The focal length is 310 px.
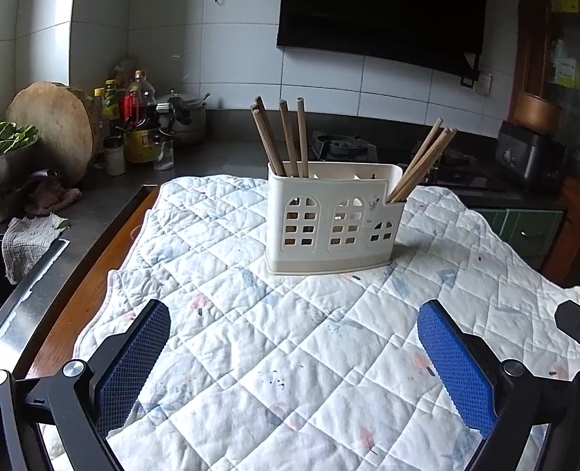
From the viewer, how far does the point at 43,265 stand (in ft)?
1.314

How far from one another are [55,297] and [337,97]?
116.0 cm

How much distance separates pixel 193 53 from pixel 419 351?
1201 millimetres

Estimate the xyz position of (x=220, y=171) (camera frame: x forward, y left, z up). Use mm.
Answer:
(835, 194, 177)

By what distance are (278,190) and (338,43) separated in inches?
36.26

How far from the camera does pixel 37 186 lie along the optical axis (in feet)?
1.850

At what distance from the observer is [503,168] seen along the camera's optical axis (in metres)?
1.018

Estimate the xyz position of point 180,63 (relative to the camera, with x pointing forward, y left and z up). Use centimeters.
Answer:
(102.1, 43.1, 66.2)

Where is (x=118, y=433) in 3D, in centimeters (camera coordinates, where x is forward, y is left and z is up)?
(19.9, 14.9, -17.5)

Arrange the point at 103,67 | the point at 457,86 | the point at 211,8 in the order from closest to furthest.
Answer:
the point at 103,67, the point at 211,8, the point at 457,86

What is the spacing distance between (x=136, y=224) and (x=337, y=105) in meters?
0.946

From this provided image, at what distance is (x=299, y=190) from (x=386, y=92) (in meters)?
1.026

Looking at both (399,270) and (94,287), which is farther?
(399,270)

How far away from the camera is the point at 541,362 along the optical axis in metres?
0.270

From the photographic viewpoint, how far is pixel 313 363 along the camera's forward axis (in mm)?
296

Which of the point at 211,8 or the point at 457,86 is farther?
the point at 457,86

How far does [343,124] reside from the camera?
3.885 feet

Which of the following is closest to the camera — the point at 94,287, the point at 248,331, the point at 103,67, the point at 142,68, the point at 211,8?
the point at 248,331

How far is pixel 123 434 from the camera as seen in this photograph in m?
0.199

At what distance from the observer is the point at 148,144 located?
31.22 inches

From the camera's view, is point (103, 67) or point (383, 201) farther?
point (103, 67)

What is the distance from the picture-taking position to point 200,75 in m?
1.055

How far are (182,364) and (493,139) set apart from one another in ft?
5.256
